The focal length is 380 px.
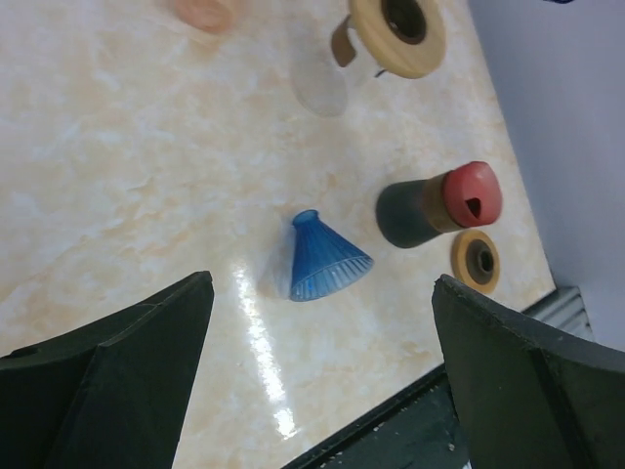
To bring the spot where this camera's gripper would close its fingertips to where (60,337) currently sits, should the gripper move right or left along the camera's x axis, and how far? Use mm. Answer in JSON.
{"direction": "left", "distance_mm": 60}

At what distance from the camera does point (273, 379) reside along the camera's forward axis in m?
0.394

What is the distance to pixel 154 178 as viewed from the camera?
0.366 meters

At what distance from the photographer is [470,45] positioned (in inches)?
27.20

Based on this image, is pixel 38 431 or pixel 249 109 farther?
pixel 249 109

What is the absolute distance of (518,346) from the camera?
0.083m

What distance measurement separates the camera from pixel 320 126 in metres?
0.480

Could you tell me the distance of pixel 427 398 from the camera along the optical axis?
0.493 m

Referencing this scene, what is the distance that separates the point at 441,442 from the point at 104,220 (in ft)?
1.558

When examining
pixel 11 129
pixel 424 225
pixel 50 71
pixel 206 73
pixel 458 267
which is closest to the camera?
pixel 11 129

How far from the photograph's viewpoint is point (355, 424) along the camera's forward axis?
43.6 centimetres

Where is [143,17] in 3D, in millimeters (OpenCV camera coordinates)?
(-179, -223, 386)

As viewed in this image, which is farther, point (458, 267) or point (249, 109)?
point (458, 267)

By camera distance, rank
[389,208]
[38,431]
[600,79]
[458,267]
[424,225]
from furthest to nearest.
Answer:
[600,79] > [458,267] > [389,208] > [424,225] > [38,431]

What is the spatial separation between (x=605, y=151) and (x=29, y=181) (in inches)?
31.70

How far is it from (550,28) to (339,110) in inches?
17.87

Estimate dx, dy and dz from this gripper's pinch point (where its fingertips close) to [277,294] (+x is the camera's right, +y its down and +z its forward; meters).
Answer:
(-0.044, 0.045, 0.264)

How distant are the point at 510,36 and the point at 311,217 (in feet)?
1.932

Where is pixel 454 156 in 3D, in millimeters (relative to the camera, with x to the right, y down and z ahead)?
(220, -125, 610)

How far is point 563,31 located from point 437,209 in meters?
0.482

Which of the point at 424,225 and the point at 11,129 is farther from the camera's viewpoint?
the point at 424,225

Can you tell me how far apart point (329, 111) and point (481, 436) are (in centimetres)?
44.5

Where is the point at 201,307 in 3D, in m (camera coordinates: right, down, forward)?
(-0.042, 0.026, 0.138)

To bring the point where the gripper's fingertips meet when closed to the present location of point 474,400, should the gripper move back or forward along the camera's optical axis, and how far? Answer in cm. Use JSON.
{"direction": "back", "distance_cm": 4.2}

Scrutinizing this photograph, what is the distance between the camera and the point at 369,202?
501 mm

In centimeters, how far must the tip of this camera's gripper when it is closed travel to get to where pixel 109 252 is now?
26.3

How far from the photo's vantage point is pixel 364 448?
0.433m
